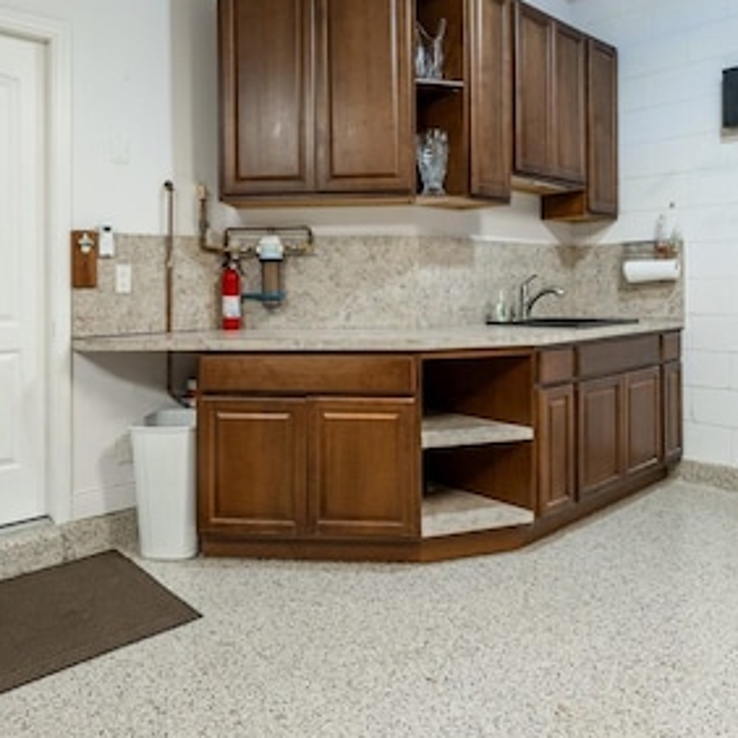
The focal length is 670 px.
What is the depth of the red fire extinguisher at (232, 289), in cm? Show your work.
Endpoints: (230, 256), (233, 331)
True size ≈ 36.7 cm
Size in the image = √((233 - 230)² + (331 - 256)²) = 75 px
Depth = focal length · true size / size in the image = 670 · 36.7 / 75 = 327.9 cm
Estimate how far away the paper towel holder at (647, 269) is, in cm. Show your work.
Endpoints: (621, 272), (682, 269)
True size ≈ 35.9 cm
Size in the image = √((682 - 621)² + (272 - 269)²) = 61 px
Depth = focal length · true size / size in the image = 670 · 35.9 / 61 = 394.3 cm
